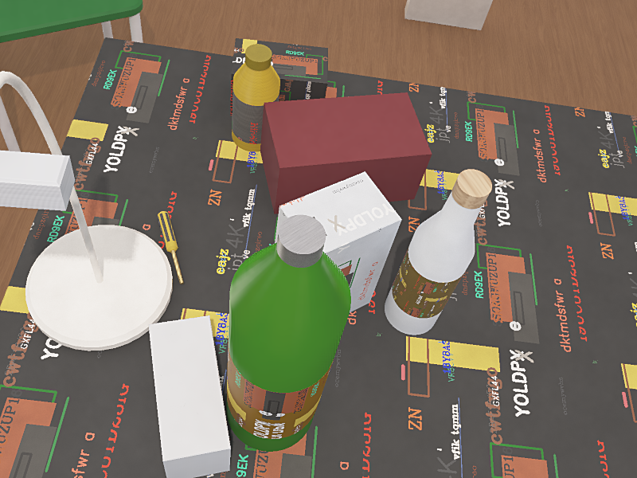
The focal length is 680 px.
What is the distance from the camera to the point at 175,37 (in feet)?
7.582

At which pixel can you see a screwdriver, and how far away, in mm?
[169,240], 760 mm

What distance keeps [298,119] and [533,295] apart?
0.344 meters

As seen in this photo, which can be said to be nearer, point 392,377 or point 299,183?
point 392,377

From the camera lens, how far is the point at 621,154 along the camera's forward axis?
94.3cm

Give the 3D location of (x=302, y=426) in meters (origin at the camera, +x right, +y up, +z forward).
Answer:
(-0.015, -0.173, 0.624)

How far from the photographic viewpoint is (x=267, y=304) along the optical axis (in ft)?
1.481

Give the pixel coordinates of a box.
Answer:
(189,398)

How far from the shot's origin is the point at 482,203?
0.576 m

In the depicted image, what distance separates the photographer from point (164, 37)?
230.6 centimetres

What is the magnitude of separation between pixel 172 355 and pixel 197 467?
0.102 meters

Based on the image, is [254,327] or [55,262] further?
[55,262]

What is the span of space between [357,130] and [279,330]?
15.21 inches

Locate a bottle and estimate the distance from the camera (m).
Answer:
(437, 257), 0.626 m

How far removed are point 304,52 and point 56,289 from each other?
422mm

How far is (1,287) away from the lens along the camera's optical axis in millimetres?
1720

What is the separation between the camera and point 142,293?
2.341 ft

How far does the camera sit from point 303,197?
0.626 metres

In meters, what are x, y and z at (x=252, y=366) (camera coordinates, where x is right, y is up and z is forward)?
(-0.049, -0.095, 0.504)

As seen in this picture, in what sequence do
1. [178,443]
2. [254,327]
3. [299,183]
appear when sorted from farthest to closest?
[299,183] > [178,443] > [254,327]
